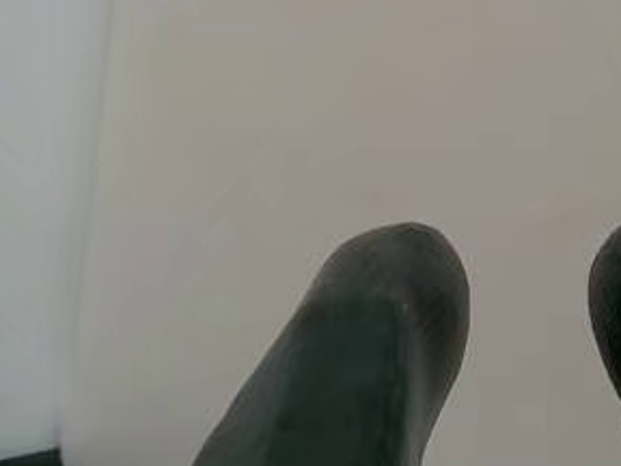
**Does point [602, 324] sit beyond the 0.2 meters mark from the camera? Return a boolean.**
false

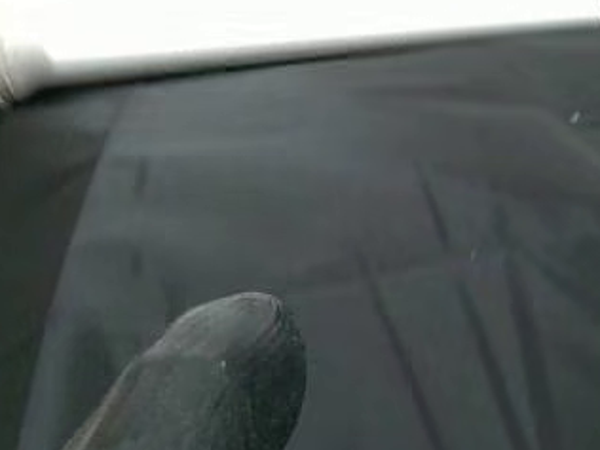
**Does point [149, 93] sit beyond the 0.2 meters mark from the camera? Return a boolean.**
true

